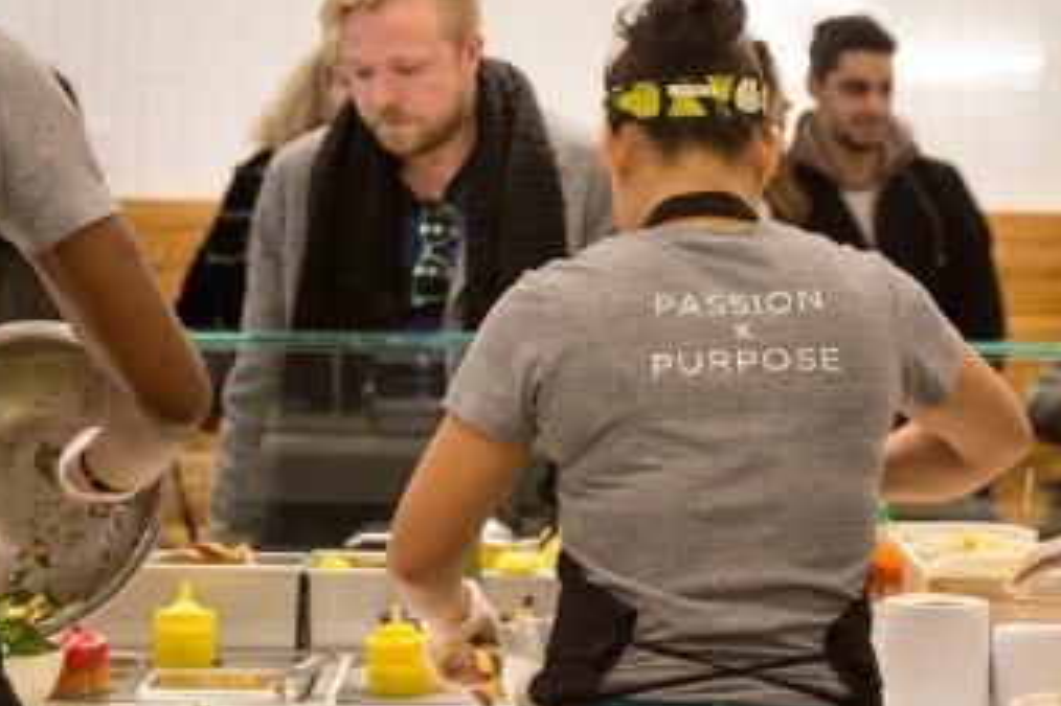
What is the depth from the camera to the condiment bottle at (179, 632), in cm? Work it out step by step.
Edges: (185, 582), (185, 671)
Physical span across the view ≈ 10.7 cm
Apparent span = 671 - 582 = 89 px
Focal length ≈ 2890 px
Distance from the camera = focal length · physical span / apparent span = 2890 · 10.7 / 89 = 347.4 cm
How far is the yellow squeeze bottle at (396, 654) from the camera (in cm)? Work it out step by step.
Edges: (398, 609), (398, 700)
Physical span across the view ≈ 10.6 cm
Apparent span = 700 - 609 = 91 px
Distance from the camera = focal length · physical span / apparent span = 2890 · 10.6 / 91 = 336.6 cm
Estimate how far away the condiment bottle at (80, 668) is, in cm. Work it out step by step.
Edges: (80, 625), (80, 702)
Physical span across the view ≈ 9.0 cm
Apparent span = 702 - 625 = 77 px
Distance from the camera = focal length · physical span / apparent span = 2890 · 9.0 / 77 = 337.8 cm
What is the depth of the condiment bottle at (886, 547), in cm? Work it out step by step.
Edges: (889, 508), (873, 596)
Physical span across the view ≈ 11.2 cm
Apparent span = √((889 - 873)² + (596 - 508)²) = 89 px
Distance from the camera = focal length · physical span / apparent span = 2890 · 11.2 / 89 = 363.7 cm
